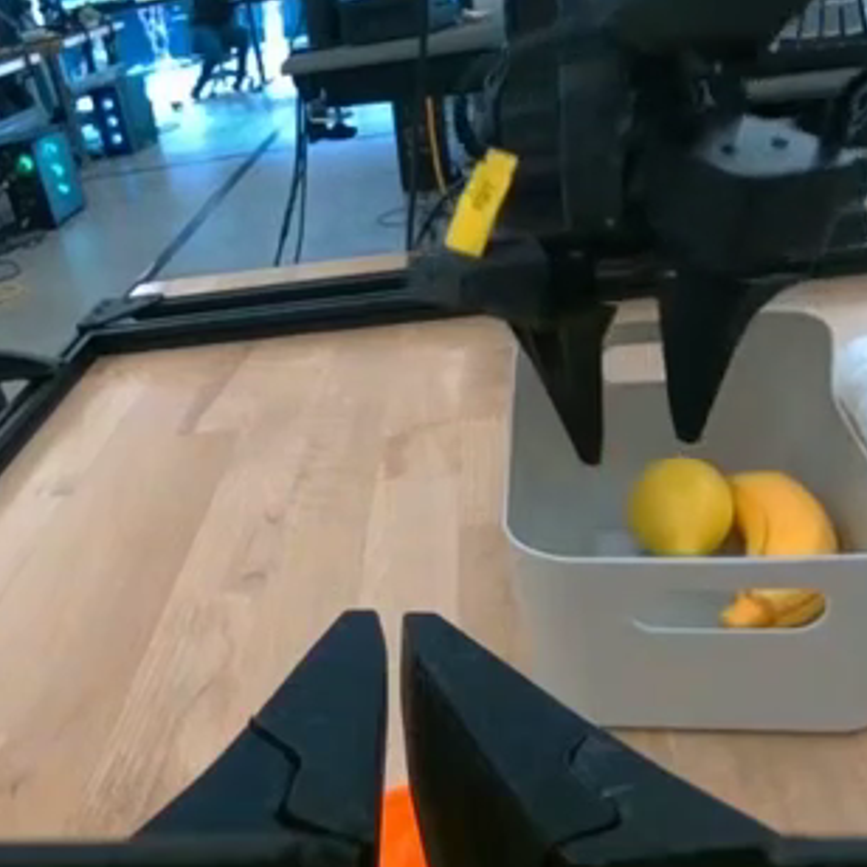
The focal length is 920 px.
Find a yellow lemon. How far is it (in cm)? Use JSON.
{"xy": [679, 508], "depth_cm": 37.9}
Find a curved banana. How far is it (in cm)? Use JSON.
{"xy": [778, 516], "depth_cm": 36.4}
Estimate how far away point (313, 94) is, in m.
1.12
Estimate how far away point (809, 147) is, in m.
0.30
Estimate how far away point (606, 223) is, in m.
0.33
